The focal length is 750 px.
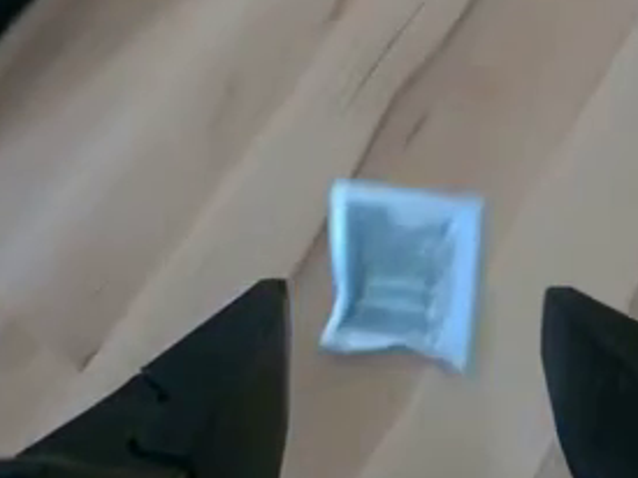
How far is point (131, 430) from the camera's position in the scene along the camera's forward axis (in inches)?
2.61

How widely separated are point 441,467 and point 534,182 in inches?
3.81

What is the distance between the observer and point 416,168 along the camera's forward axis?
25.1 centimetres

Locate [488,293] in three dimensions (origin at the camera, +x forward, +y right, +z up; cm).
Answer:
(24.1, 5.5, -1.7)

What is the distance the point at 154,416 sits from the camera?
0.225ft

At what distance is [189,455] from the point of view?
0.063 m

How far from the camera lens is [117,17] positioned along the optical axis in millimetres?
266

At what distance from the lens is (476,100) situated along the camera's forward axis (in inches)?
10.11

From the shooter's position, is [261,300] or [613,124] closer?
[261,300]

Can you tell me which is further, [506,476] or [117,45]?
[117,45]

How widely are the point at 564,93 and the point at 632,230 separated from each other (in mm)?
53

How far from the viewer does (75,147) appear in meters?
0.255

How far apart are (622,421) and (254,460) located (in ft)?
0.133

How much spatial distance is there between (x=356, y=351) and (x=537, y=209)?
76mm

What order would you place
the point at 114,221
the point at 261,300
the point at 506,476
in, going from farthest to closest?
the point at 114,221
the point at 506,476
the point at 261,300

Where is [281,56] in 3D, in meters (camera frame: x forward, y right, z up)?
(0.262, -0.013, 0.064)

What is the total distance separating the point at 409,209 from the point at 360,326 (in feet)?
0.136

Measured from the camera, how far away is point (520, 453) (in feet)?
0.752

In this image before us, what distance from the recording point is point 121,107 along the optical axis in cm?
25.8

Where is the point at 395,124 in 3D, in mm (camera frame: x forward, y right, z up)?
(255, 27, 40)

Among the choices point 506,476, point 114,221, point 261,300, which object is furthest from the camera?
point 114,221

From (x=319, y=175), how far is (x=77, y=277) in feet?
0.275

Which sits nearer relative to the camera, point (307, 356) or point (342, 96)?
point (307, 356)
